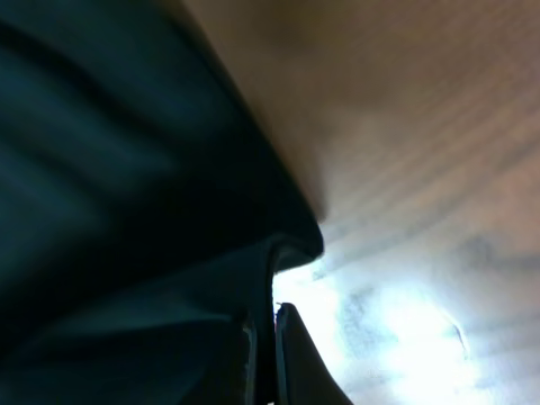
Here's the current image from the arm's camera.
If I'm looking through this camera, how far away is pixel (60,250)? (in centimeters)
about 21.2 cm
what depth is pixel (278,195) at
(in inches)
about 7.2 in
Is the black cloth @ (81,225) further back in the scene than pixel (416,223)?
yes
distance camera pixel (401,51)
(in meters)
about 0.157 m
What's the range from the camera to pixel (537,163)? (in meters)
about 0.160 m
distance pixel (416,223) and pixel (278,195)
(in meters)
about 0.068 m
